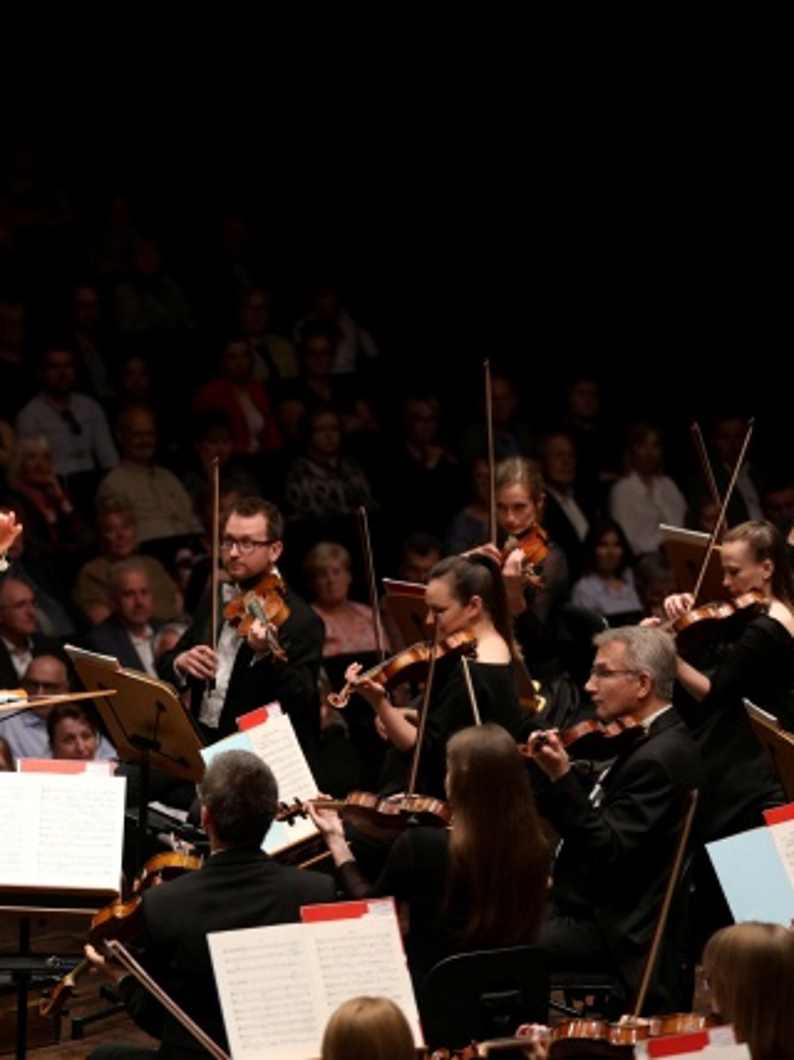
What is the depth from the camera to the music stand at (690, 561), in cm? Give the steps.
Edges: (698, 531), (698, 603)
Real size across the line of sight ≈ 23.8 cm
Apparent size = 603 - 531 = 72 px
Focal length ≈ 4310 px
Distance = focal length · real size / apparent size = 4310 · 23.8 / 72 = 1424.7 cm
